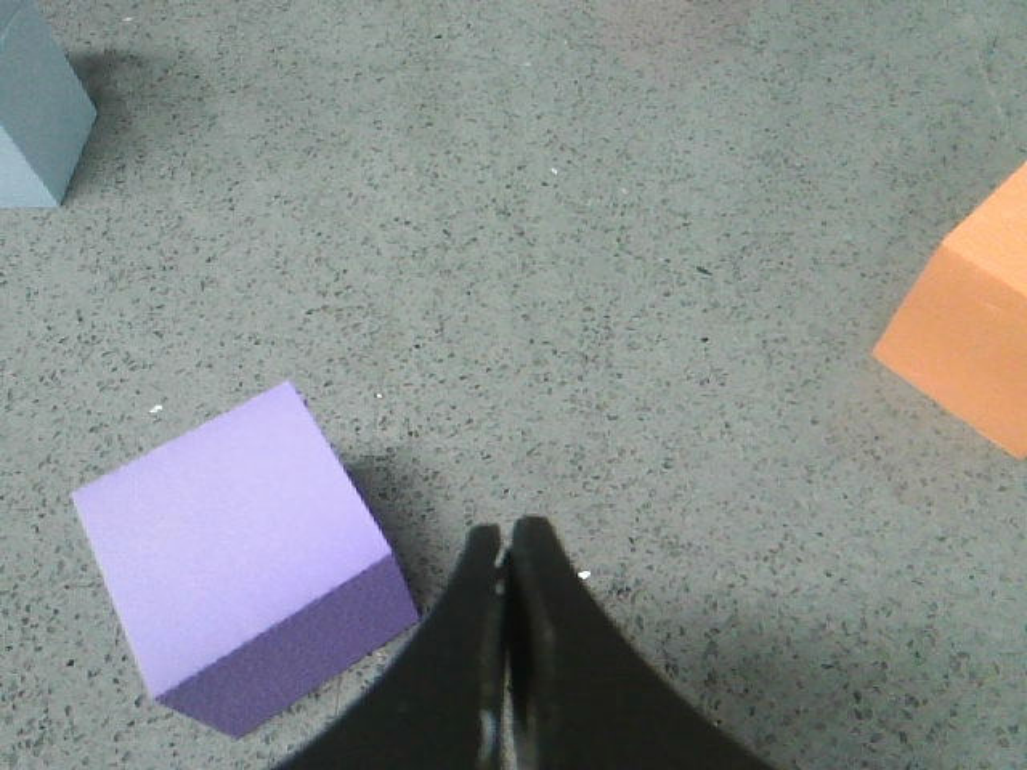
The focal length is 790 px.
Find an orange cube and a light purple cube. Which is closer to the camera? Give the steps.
Orange cube: at (953, 340), depth ~ 26.0 cm
Light purple cube: at (251, 570), depth ~ 19.2 cm
Compare the depths: 19.2 < 26.0
Closer: light purple cube
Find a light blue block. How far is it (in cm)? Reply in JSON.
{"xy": [48, 113], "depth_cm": 33.2}
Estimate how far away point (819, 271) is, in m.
0.31
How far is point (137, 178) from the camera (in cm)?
34.7
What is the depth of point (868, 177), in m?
0.34
